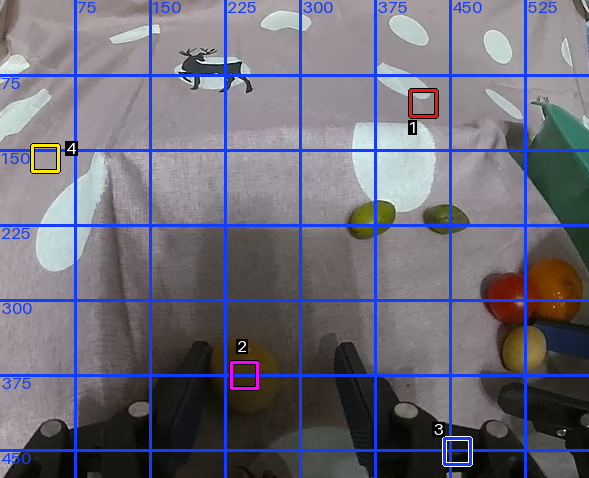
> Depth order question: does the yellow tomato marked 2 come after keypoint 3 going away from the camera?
Yes
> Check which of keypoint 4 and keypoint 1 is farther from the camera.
Keypoint 1
